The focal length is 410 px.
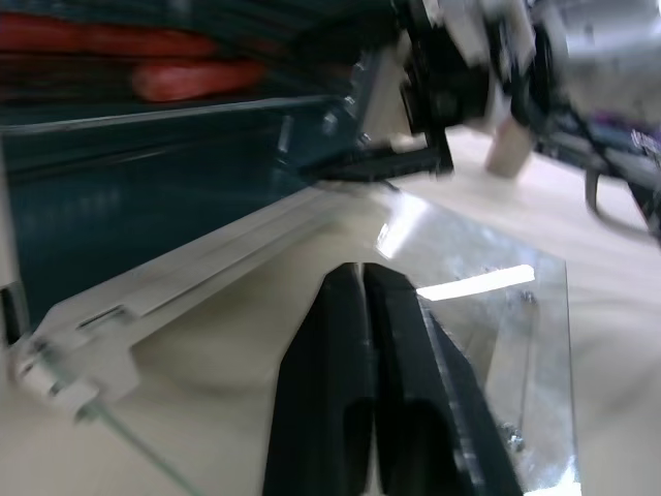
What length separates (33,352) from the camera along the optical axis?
121 mm

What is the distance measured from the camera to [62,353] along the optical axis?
123 mm

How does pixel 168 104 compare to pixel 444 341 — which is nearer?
pixel 444 341

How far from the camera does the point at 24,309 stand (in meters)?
0.128

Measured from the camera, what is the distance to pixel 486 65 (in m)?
0.196

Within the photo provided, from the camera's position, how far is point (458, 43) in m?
0.188

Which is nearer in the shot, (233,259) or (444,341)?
(444,341)

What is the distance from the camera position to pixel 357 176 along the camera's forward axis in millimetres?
206

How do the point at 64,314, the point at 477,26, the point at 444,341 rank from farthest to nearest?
the point at 477,26
the point at 64,314
the point at 444,341

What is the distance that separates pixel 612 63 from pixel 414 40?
4.23 inches

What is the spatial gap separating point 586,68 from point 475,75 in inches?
2.55

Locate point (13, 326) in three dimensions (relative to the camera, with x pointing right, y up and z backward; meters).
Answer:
(-0.098, -0.024, -0.125)

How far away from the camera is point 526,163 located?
55.8 cm

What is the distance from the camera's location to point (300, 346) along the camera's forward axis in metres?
0.069

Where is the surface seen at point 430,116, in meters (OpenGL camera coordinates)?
(0.053, 0.070, -0.213)

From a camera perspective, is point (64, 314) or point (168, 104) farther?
point (168, 104)

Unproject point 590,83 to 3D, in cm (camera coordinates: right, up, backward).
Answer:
(13.9, 8.9, -21.4)

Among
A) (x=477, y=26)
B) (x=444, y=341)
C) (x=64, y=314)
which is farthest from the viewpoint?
(x=477, y=26)

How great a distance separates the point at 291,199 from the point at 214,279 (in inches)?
3.91

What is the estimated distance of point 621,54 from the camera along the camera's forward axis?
0.211m

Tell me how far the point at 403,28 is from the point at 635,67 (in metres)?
0.123

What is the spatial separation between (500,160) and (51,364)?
0.541 metres

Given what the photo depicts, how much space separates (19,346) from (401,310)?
12.1cm
